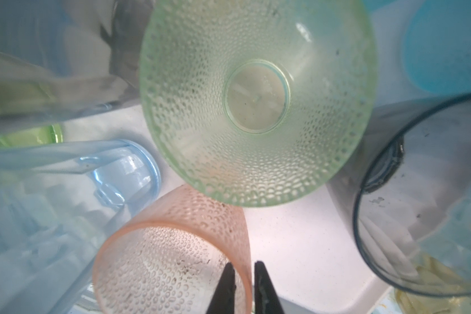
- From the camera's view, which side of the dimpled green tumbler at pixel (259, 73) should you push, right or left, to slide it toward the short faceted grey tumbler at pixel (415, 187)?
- Left.
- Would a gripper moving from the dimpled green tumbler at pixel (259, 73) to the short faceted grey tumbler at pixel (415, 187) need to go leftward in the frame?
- No.
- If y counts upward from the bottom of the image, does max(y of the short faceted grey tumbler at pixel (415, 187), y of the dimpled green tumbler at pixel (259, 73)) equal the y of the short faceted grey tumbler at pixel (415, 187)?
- No.
